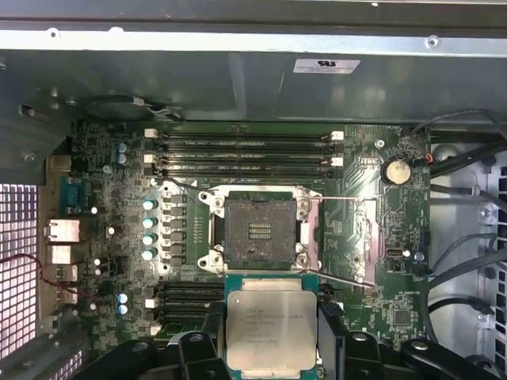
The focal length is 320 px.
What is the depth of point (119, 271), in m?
0.264
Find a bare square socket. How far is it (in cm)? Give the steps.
Location: (255, 229)
Opposite edges: (208, 229), (321, 229)
Apparent span = 321 - 208 = 113 px
Real span ~ 9.4 cm
Depth = focal length * real span / apparent span = 320 * 9.4 / 113 = 26.6 cm
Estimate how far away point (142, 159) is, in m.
0.264
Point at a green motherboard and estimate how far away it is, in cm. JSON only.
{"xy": [364, 158], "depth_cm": 26.4}
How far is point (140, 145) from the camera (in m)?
0.265
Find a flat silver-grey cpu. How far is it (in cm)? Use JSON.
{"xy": [271, 328], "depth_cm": 14.8}
